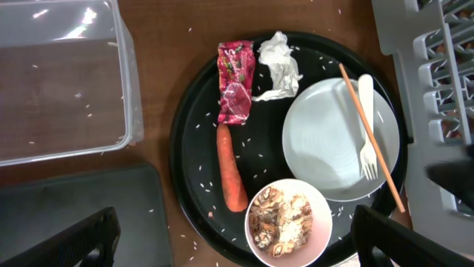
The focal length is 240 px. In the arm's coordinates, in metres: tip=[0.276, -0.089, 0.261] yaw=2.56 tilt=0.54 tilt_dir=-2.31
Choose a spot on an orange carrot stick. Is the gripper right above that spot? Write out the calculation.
Orange carrot stick: pixel (231, 167)
Where the gripper would land: (220, 171)
Error right in the picture ~ 0.016 m
Error up in the picture ~ 0.007 m
Picture right, in the arm's axes = (cos(yaw), sin(yaw)) = (cos(2.56), sin(2.56)) = (-0.836, 0.549)
Picture up, in the arm's axes = (-sin(yaw), cos(yaw)) = (-0.549, -0.836)
Move = error right * picture right + error up * picture up = 0.016 * (-0.836, 0.549) + 0.007 * (-0.549, -0.836) = (-0.017, 0.003) m
Target = tip + move = (0.276, -0.089) + (-0.017, 0.003) = (0.259, -0.086) m
Length of the move = sqrt((-0.017)**2 + 0.003**2) = 0.017 m
Lined up (within 0.02 m)? 0.017 < 0.02, so yes
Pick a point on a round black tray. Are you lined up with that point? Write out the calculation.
Round black tray: pixel (189, 149)
Where the gripper would land: (220, 171)
Error right in the picture ~ -0.046 m
Error up in the picture ~ 0.032 m
Picture right, in the arm's axes = (cos(yaw), sin(yaw)) = (cos(2.56), sin(2.56)) = (-0.836, 0.549)
Picture up, in the arm's axes = (-sin(yaw), cos(yaw)) = (-0.549, -0.836)
Move = error right * picture right + error up * picture up = -0.046 * (-0.836, 0.549) + 0.032 * (-0.549, -0.836) = (0.021, -0.052) m
Target = tip + move = (0.276, -0.089) + (0.021, -0.052) = (0.297, -0.141) m
Length of the move = sqrt(0.021**2 + (-0.052)**2) = 0.056 m
Lined up (within 0.02 m)? 0.056 >= 0.02, so no
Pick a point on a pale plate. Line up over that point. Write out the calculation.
Pale plate: pixel (326, 141)
Where the gripper would land: (220, 171)
Error right in the picture ~ 0.167 m
Error up in the picture ~ 0.046 m
Picture right, in the arm's axes = (cos(yaw), sin(yaw)) = (cos(2.56), sin(2.56)) = (-0.836, 0.549)
Picture up, in the arm's axes = (-sin(yaw), cos(yaw)) = (-0.549, -0.836)
Move = error right * picture right + error up * picture up = 0.167 * (-0.836, 0.549) + 0.046 * (-0.549, -0.836) = (-0.165, 0.053) m
Target = tip + move = (0.276, -0.089) + (-0.165, 0.053) = (0.111, -0.036) m
Length of the move = sqrt((-0.165)**2 + 0.053**2) = 0.173 m
Lined up before moving (within 0.02 m)? 0.173 >= 0.02, so no
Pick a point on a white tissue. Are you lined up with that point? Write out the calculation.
White tissue: pixel (278, 65)
Where the gripper would land: (220, 171)
Error right in the picture ~ 0.084 m
Error up in the picture ~ 0.157 m
Picture right, in the arm's axes = (cos(yaw), sin(yaw)) = (cos(2.56), sin(2.56)) = (-0.836, 0.549)
Picture up, in the arm's axes = (-sin(yaw), cos(yaw)) = (-0.549, -0.836)
Move = error right * picture right + error up * picture up = 0.084 * (-0.836, 0.549) + 0.157 * (-0.549, -0.836) = (-0.156, -0.085) m
Target = tip + move = (0.276, -0.089) + (-0.156, -0.085) = (0.120, -0.174) m
Length of the move = sqrt((-0.156)**2 + (-0.085)**2) = 0.178 m
Lined up (within 0.02 m)? 0.178 >= 0.02, so no
